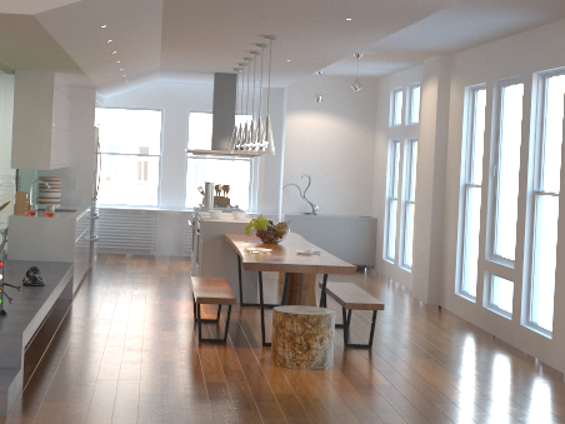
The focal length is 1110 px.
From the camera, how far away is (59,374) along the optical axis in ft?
24.3

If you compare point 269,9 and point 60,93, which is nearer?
point 269,9

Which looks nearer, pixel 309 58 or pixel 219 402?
pixel 219 402

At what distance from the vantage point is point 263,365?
813 cm

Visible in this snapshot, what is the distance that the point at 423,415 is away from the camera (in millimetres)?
6822

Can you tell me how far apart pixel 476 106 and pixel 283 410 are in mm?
5568

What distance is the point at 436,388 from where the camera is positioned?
7.68m

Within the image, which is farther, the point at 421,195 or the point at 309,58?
the point at 421,195

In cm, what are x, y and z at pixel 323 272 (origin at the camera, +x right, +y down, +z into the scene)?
(31, 46, 862)

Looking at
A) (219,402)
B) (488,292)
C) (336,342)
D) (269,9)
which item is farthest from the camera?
(488,292)

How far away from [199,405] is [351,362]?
203 centimetres

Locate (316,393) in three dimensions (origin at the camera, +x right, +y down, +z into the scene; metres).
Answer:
(0.22, 1.18, 7.29)

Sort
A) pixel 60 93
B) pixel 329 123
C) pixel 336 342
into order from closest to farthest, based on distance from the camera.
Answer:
pixel 336 342 < pixel 60 93 < pixel 329 123

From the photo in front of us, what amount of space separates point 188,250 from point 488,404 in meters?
9.37

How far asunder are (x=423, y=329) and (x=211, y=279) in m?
2.00

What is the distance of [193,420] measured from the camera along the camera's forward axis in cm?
636

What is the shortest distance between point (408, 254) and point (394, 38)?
4.12m

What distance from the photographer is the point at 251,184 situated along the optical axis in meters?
16.4

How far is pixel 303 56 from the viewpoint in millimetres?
10953

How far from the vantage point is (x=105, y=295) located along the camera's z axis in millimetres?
11485

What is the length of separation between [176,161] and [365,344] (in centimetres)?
759

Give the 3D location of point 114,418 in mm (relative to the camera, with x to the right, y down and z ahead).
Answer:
(-956, 1169, 6306)

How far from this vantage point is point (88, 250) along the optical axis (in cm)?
1339
